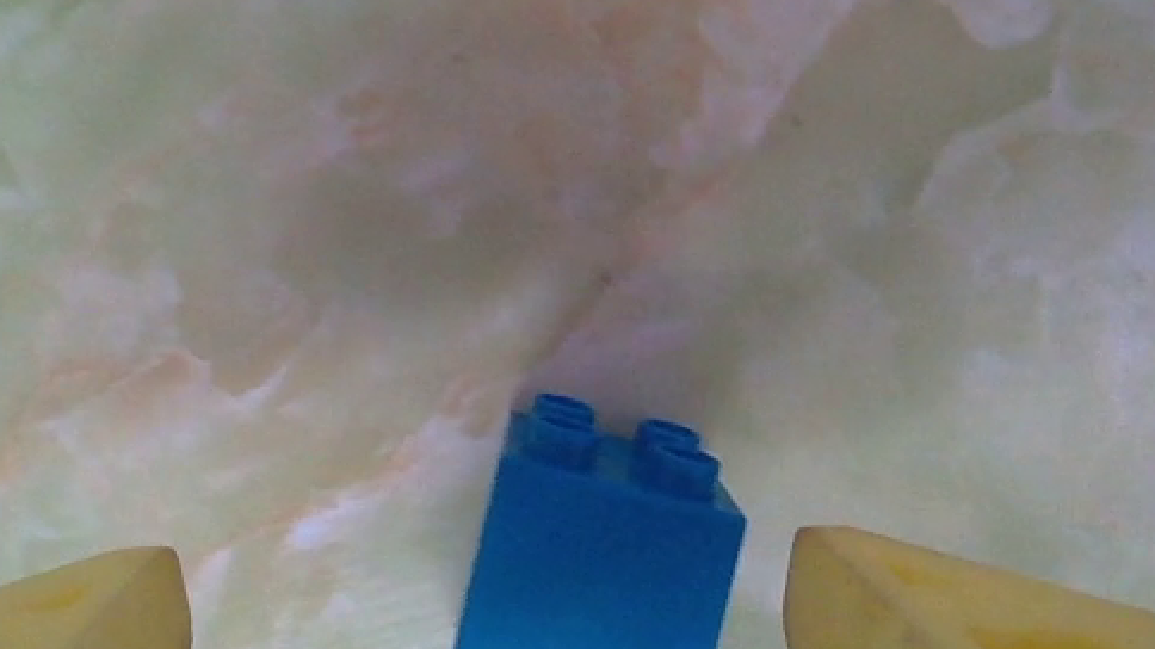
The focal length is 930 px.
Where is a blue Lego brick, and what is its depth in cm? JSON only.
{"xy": [612, 538], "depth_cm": 11.5}
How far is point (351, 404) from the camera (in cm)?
15.0
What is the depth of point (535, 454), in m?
0.119
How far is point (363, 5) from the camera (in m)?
0.150
